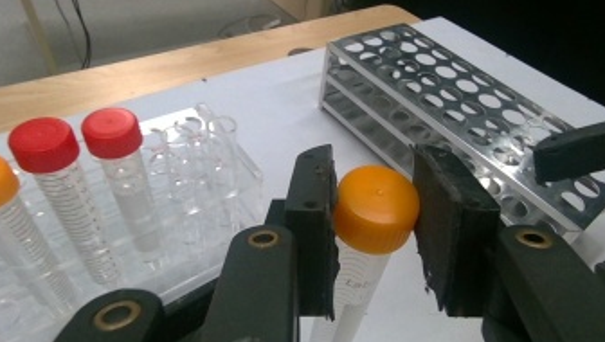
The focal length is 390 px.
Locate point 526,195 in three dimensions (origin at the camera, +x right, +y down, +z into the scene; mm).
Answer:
(141, 15, 234)

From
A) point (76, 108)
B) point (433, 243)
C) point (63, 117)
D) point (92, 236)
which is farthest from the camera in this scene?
point (76, 108)

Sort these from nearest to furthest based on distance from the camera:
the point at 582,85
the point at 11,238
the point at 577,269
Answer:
the point at 577,269 < the point at 11,238 < the point at 582,85

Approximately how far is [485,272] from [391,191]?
29mm

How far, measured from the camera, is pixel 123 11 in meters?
1.960

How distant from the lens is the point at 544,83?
1.581 feet

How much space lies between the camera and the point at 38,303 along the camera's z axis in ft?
0.652

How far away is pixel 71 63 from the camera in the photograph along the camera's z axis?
1.568 metres

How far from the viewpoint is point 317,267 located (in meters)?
0.079

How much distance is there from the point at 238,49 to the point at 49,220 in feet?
1.180

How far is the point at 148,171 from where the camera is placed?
22.1 centimetres

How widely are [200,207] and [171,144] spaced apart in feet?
0.153

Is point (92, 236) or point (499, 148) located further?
point (499, 148)

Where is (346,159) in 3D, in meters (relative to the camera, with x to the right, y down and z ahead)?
(0.040, -0.010, 0.348)

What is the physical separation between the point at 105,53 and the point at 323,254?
1869 millimetres

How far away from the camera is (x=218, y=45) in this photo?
50.5cm

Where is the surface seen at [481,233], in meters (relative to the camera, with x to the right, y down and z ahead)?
(0.035, 0.012, 0.074)

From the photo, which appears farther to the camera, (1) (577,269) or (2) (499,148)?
(2) (499,148)

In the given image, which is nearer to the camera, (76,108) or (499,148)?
(499,148)

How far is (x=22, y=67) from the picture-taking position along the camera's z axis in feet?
5.157

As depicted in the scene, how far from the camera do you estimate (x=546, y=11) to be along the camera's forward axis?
3.156 ft

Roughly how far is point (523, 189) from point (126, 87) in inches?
15.23

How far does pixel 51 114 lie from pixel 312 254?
1.287ft
